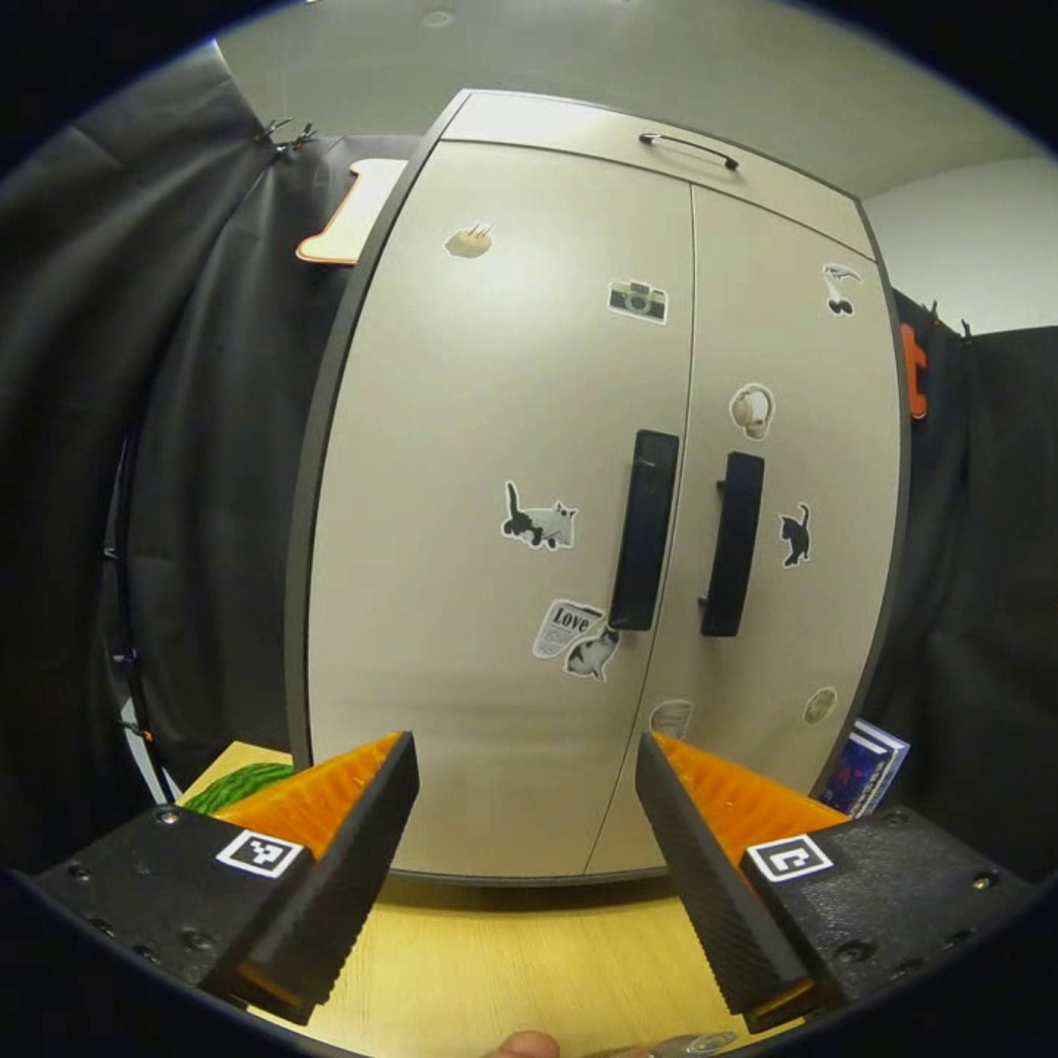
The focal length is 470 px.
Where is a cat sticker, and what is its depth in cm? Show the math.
Pixel: (541, 520)
Opposite edges: (506, 509), (574, 536)
Apparent size = √((574 - 506)² + (536 - 509)²) = 73 px
Actual size ≈ 4.9 cm
Distance from the camera = focal length × actual size / apparent size = 470 × 4.9 / 73 = 31.5 cm
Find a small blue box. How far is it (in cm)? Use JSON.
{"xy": [864, 766], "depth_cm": 37.7}
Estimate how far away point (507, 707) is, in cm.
31.5
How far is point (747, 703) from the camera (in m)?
0.339
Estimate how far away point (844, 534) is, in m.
0.334
